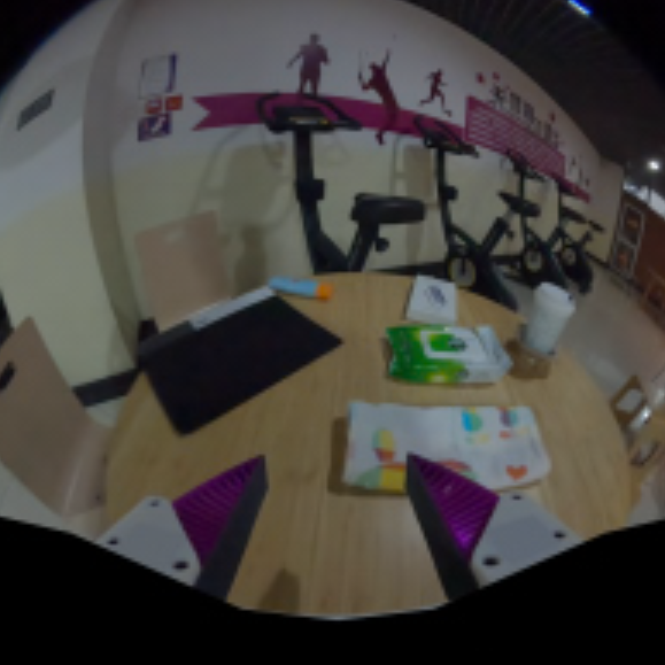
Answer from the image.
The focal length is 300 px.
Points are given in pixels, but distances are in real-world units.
How far is the spot at column 218, row 401 away from the spot at column 404, row 298? Measured point to point, the spot at column 218, row 401 and the spot at column 404, row 298 are 0.48 m apart.
Compute the depth of the spot at column 546, row 232 in camera coordinates. Measured from the camera, the spot at column 546, row 232 is 3.50 m away.
How far from the camera would you say the spot at column 360, row 149 is? Looking through the camera, the spot at column 360, row 149 is about 1.87 m away.
What is the direct line distance between the spot at column 360, row 149 and the spot at column 325, row 125? The spot at column 360, row 149 and the spot at column 325, row 125 are 0.77 m apart.
How far from the camera would you say the spot at column 325, row 125 is? Seen from the camera, the spot at column 325, row 125 lies at a depth of 1.21 m.
